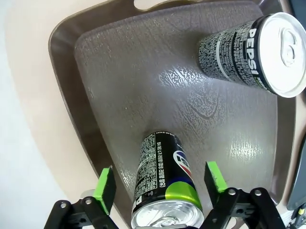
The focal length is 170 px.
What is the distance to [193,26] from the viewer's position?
0.569 ft

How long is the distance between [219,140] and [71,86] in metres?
0.195

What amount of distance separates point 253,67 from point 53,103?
0.215 m

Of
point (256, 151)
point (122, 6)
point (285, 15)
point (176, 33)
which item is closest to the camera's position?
point (285, 15)

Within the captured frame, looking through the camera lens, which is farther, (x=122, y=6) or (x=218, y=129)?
(x=218, y=129)

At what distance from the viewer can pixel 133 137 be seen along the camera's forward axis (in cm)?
21.1

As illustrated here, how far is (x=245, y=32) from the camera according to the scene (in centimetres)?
8.6

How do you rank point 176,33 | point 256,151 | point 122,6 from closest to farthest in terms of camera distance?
point 122,6 → point 176,33 → point 256,151

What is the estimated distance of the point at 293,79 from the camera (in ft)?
0.253

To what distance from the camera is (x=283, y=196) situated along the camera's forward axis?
27.8 centimetres

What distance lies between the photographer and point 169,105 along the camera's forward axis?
200 mm

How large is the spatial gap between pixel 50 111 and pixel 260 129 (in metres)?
0.290

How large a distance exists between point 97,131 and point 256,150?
0.749 ft

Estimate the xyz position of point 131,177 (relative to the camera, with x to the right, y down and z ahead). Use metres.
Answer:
(-0.030, 0.085, 0.230)

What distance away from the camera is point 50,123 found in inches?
8.00

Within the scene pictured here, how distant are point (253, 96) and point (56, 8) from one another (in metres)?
0.274

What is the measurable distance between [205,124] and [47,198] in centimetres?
29.0

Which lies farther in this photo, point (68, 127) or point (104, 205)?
point (68, 127)

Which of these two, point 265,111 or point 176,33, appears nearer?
point 176,33

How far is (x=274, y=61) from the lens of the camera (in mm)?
74

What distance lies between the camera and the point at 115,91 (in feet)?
0.631

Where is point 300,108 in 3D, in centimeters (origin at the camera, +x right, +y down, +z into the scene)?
(24.5, -1.5, 21.4)

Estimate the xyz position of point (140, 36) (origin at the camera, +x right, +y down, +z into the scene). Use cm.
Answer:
(-1.4, -8.8, 17.5)
